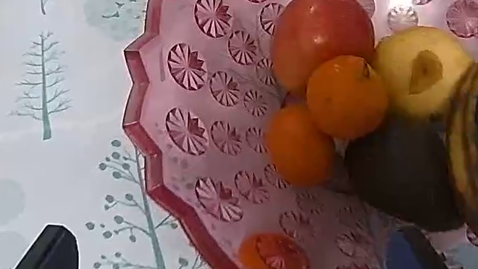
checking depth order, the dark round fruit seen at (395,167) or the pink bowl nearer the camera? The dark round fruit, I think.
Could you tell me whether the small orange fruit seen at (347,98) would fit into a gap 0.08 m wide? Yes
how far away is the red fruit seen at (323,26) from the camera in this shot 0.252 m or so.
